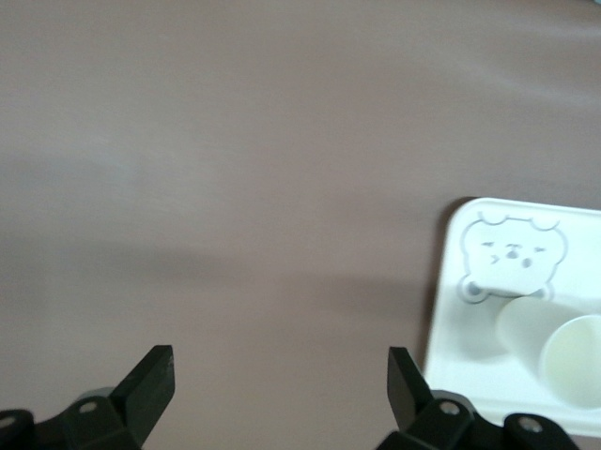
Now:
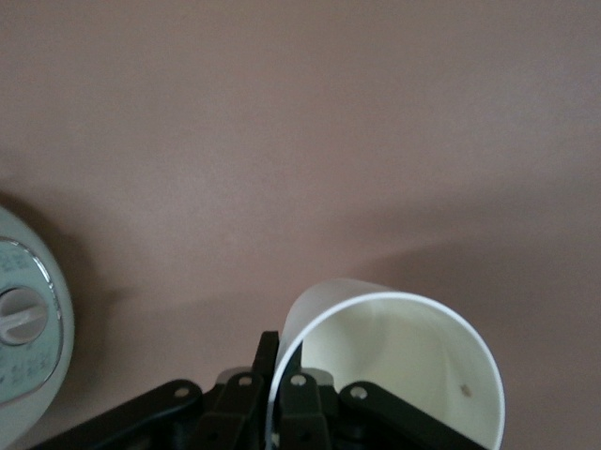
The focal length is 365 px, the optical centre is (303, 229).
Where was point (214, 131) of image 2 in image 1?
out of view
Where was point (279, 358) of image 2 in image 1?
on the gripper
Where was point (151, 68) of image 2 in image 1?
out of view
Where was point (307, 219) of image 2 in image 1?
[53, 347]
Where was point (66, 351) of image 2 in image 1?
out of view
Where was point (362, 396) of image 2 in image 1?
on the gripper
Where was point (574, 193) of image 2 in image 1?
[283, 401]
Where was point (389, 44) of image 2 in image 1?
[167, 226]
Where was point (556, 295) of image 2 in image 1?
out of view
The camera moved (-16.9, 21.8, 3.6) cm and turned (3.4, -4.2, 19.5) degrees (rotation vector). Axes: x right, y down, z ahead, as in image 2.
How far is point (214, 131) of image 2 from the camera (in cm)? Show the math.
In image 1: out of view, so can't triangulate
Depth by eye ≈ 32.7 cm
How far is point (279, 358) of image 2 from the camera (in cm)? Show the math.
In image 1: it moves with the camera, so can't triangulate
Depth by eye ≈ 13.2 cm
